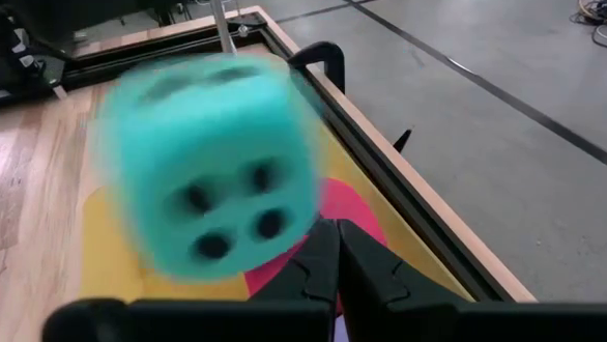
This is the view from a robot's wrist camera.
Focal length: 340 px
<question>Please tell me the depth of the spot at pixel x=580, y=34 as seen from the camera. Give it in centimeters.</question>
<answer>Looks like 224.8 cm.</answer>
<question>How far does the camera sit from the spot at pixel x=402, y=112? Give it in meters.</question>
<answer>About 1.800 m.</answer>
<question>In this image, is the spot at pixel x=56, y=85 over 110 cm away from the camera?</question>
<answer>No.</answer>
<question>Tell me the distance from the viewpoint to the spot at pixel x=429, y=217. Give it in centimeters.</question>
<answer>26.3 cm from the camera.</answer>
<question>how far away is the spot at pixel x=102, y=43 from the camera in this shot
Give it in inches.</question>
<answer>That's 23.9 in.</answer>
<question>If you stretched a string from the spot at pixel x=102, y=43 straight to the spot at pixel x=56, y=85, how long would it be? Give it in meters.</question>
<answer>Best guess: 0.171 m.</answer>
